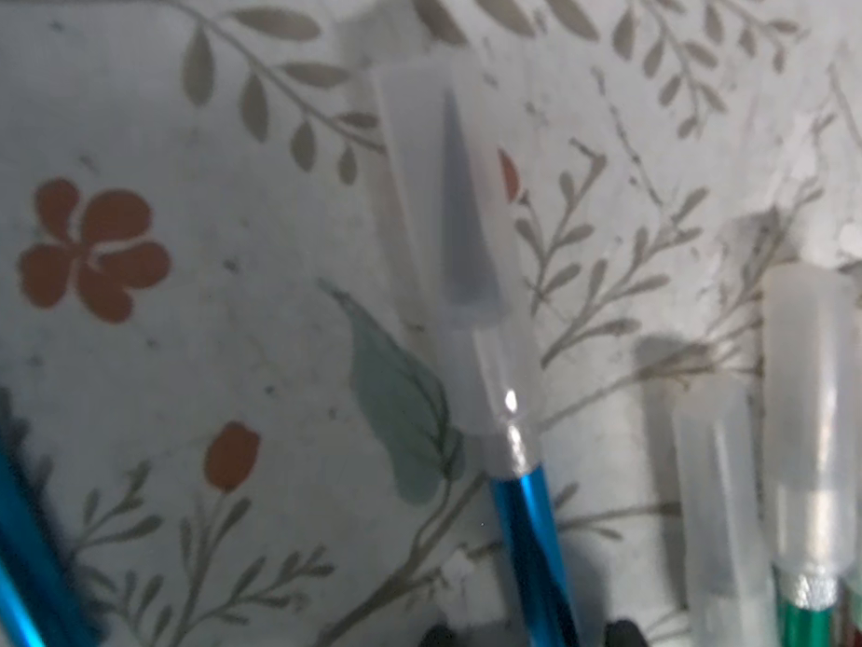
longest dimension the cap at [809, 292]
Approx. 4.7 cm.

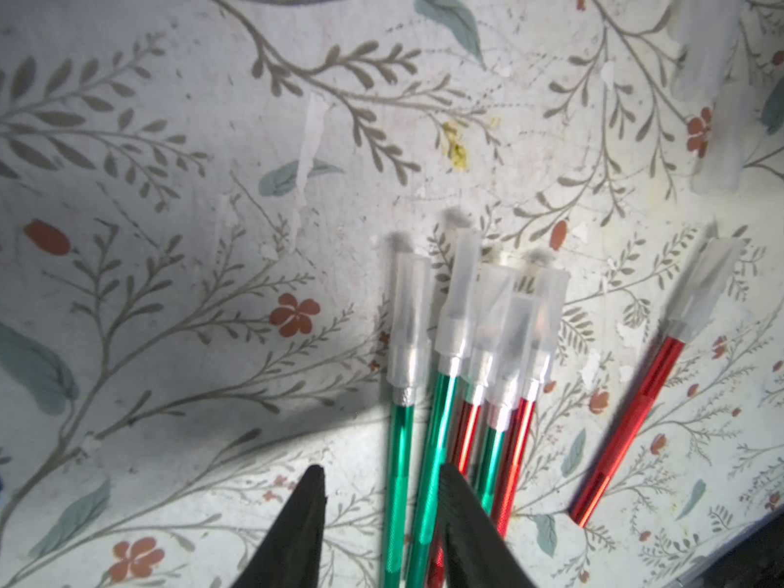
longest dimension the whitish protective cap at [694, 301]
Approx. 5.1 cm.

